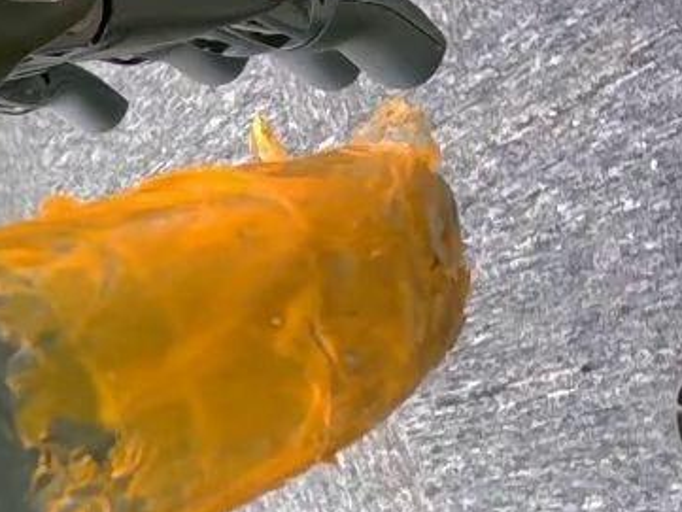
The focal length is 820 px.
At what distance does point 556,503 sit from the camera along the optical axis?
2.131 feet

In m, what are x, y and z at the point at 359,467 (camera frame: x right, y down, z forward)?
(0.015, 0.200, 0.772)

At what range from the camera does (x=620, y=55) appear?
0.559 metres

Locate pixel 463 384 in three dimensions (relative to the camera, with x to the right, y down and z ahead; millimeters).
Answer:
(97, 106, 685)

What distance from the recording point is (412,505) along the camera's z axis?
2.427 feet

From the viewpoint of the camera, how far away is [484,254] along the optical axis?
2.137 ft

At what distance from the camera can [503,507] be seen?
0.680 metres

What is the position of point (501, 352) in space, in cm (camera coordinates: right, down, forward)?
(12.2, 7.6, 65.7)

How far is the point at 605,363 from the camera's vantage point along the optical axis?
60.5 centimetres

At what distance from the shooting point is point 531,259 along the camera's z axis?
62.8 centimetres

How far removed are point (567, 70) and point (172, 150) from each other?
39.1cm

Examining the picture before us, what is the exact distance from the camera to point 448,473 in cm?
70.8

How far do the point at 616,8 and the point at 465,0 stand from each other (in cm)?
10.9

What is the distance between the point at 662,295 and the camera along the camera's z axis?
571 millimetres

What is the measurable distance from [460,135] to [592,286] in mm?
149
